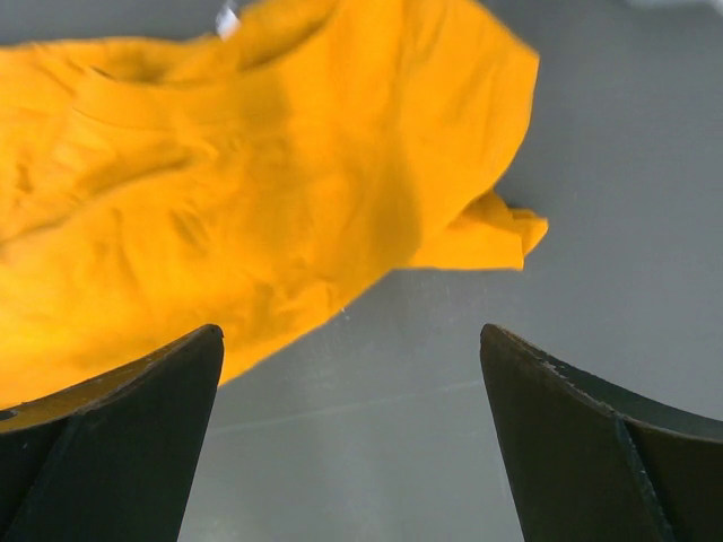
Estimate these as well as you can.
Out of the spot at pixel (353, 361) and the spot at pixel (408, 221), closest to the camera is the spot at pixel (408, 221).
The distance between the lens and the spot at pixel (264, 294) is 21.8 centimetres.
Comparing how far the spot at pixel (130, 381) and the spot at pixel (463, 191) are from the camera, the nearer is the spot at pixel (130, 381).
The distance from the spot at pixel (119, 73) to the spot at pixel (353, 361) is 19.6 centimetres.
